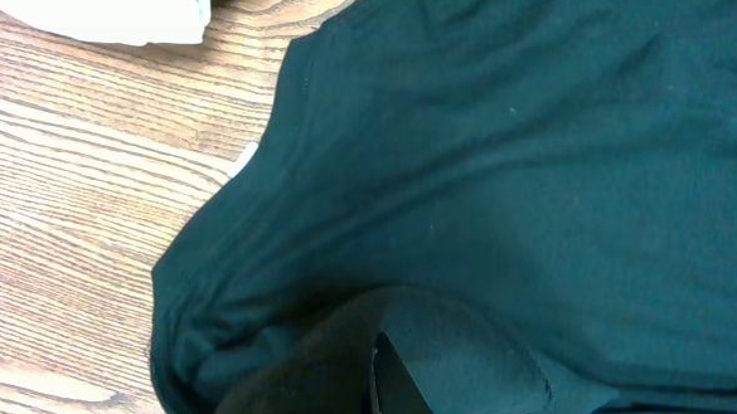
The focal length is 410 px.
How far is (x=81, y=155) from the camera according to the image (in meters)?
0.261

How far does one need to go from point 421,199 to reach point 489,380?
11.2 cm

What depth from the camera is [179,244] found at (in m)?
0.256

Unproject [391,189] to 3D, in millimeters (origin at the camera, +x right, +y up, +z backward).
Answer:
(14, 11, -253)

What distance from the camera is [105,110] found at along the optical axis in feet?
0.857

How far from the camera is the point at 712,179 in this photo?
25.2 cm

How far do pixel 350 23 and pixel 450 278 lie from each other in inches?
6.77

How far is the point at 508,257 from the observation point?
251 mm

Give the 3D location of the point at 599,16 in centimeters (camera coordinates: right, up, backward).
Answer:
(14.4, 11.9, -25.5)

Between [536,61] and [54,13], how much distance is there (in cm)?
27.9

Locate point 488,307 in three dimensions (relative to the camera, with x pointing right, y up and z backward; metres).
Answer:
(0.074, -0.062, -0.253)

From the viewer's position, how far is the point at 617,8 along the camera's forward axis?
25.5cm

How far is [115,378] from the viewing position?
258 mm

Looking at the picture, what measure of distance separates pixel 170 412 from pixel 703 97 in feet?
1.247

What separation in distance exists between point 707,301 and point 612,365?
69 millimetres

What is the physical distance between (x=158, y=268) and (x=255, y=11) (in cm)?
17.6

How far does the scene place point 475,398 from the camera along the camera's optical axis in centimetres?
23.4

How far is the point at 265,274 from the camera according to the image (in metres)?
0.253
